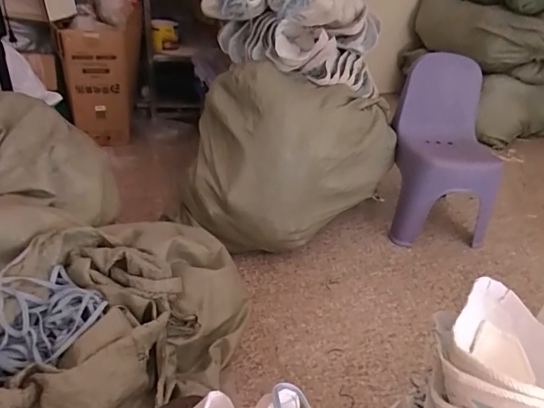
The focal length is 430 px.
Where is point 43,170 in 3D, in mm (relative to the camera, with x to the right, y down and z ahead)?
(-490, -73, 936)

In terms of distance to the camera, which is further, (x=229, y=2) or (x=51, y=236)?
(x=229, y=2)

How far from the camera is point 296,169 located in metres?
1.164

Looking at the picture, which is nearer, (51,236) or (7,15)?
(51,236)

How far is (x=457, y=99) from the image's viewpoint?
4.527ft

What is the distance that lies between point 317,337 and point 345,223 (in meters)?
0.485

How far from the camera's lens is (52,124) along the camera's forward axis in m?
1.003

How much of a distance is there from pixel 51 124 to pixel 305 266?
0.774 metres

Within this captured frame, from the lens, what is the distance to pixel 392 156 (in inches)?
53.18

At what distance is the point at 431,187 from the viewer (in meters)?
1.341

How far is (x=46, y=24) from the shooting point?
1680 millimetres

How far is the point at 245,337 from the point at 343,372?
25.6 centimetres

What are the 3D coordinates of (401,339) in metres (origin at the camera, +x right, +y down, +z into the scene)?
(0.341, 0.358, 1.113)

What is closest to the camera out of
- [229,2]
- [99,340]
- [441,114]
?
[99,340]

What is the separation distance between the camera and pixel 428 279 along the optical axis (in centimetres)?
128.6

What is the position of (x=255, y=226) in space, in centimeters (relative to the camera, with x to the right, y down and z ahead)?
(-4.6, 6.6, 123.8)

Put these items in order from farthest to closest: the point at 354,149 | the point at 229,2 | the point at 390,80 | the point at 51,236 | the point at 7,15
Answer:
the point at 390,80 → the point at 7,15 → the point at 354,149 → the point at 229,2 → the point at 51,236

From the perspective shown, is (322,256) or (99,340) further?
(322,256)

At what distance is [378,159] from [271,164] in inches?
14.08

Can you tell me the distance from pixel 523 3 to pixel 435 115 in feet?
3.110

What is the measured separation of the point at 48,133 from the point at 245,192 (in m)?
0.497

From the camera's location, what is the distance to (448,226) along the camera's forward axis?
1.529 m

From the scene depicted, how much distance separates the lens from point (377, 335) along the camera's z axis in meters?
1.119
